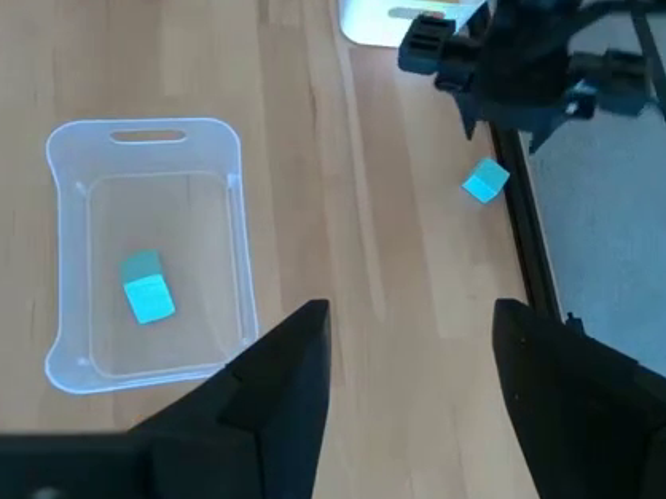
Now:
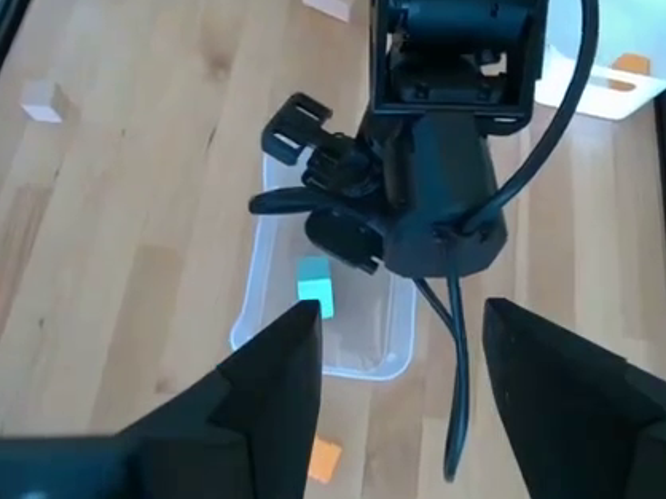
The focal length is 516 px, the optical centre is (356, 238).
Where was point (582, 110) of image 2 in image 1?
hidden
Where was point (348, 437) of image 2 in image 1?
hidden
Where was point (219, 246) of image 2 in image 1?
[21, 260]
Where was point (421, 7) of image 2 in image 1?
moved
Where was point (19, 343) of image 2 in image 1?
out of view
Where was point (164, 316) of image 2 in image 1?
out of view
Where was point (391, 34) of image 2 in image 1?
moved
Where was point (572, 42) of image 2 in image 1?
out of view
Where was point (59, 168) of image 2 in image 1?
out of view
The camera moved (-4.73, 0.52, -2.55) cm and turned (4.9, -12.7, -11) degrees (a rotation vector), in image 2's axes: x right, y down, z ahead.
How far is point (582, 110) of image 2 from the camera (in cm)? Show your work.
Match in image 1: hidden, so can't triangulate
Estimated depth ≈ 56.1 cm
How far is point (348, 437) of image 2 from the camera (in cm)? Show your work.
Match in image 1: hidden, so can't triangulate
Estimated depth ≈ 44.6 cm
